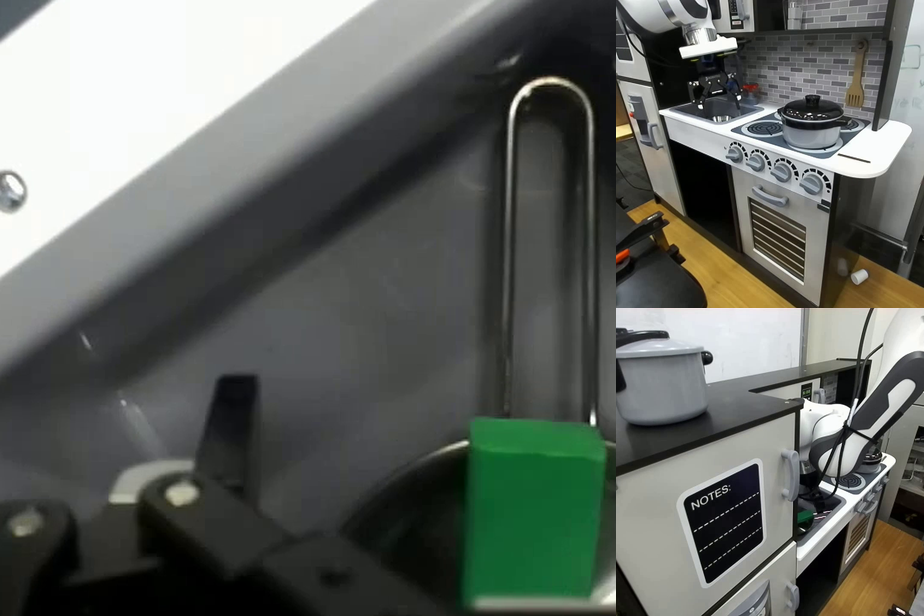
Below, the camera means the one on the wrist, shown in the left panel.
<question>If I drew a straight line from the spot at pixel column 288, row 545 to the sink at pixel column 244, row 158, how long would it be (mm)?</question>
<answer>86 millimetres</answer>
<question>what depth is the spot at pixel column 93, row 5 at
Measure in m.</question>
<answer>0.17 metres</answer>
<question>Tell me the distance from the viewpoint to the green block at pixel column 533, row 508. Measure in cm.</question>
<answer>20 centimetres</answer>
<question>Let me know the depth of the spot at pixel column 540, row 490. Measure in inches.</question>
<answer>8 inches</answer>
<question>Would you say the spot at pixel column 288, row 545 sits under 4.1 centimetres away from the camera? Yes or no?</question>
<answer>no</answer>
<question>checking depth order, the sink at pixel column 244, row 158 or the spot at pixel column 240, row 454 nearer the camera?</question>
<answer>the spot at pixel column 240, row 454</answer>
